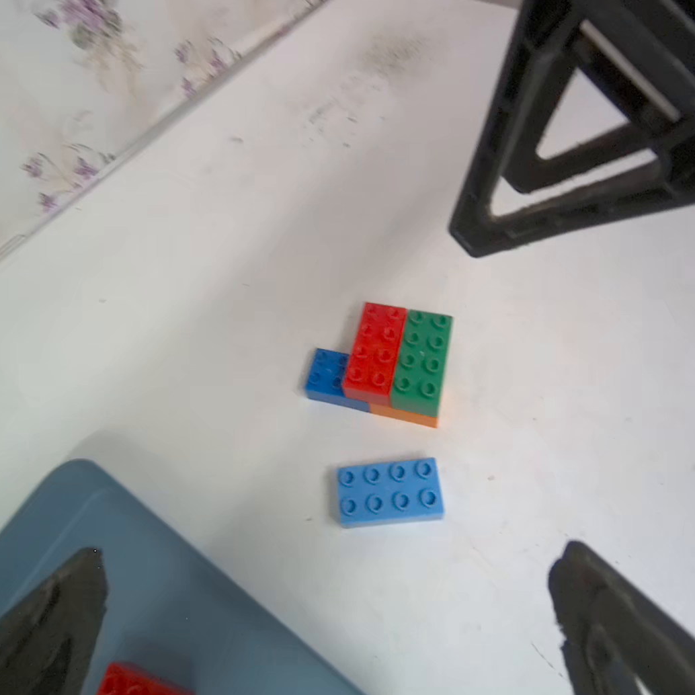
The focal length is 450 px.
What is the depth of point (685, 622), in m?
0.241
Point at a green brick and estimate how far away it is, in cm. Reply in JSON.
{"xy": [428, 331], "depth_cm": 30.9}
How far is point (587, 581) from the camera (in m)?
0.084
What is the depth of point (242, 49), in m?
0.651
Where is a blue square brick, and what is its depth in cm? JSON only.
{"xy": [392, 491], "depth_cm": 28.2}
